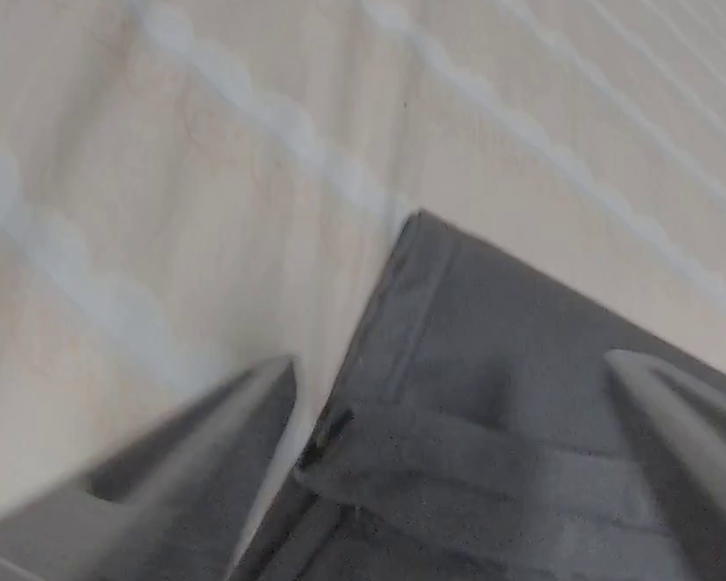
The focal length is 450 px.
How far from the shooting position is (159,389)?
120 millimetres

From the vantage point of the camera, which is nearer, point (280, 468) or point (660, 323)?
point (280, 468)

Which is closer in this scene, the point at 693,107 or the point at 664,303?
the point at 664,303

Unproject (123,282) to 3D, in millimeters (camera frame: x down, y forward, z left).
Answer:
(1, 122, 65)

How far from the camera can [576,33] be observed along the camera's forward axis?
218mm

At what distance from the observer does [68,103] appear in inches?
4.77

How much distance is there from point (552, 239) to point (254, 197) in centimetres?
11.6

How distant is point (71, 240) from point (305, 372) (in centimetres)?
7.4

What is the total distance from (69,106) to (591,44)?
0.266 metres

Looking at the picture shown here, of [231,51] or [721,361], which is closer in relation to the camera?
[231,51]

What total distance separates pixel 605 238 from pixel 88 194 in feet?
0.647

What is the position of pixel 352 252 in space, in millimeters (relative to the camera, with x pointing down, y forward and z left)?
(-12, 146, 3)

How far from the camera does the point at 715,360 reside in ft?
0.627

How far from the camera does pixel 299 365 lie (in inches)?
5.27

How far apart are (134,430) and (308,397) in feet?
0.152

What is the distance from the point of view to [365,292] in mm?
145

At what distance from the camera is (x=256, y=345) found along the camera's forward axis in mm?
131

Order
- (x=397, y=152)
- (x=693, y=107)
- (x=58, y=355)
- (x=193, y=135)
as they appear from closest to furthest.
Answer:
(x=58, y=355) < (x=193, y=135) < (x=397, y=152) < (x=693, y=107)

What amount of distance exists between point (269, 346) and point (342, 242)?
39 millimetres

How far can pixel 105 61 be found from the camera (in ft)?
0.416

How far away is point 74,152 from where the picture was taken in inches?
4.78

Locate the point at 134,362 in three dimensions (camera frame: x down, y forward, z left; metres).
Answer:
(0.021, 0.120, 0.060)

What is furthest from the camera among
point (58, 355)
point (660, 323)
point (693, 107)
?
point (693, 107)
